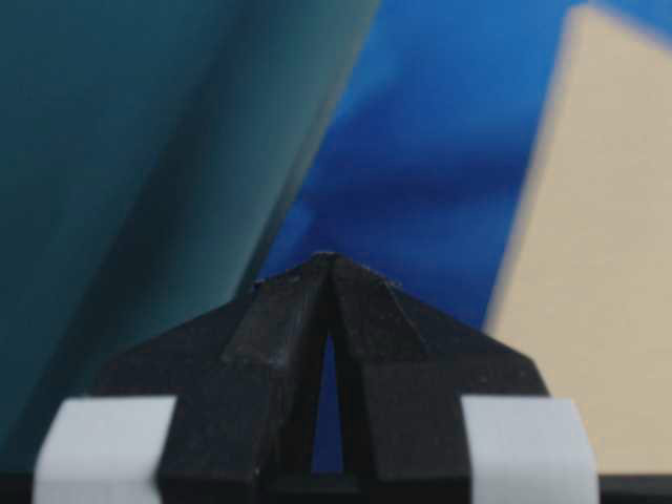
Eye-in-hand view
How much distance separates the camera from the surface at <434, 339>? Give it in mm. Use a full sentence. The estimated depth of the surface at <434, 339> from the camera is 87 mm.
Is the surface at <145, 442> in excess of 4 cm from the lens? yes
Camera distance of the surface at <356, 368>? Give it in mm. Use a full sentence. The camera sees the surface at <356, 368> at a depth of 81 mm.
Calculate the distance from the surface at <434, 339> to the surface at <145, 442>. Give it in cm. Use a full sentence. A straight line from the surface at <434, 339> to the surface at <145, 442> would be 3.9 cm long.
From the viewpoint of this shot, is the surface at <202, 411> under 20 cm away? yes
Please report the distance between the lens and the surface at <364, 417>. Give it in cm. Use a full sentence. The surface at <364, 417> sits 7.2 cm from the camera.
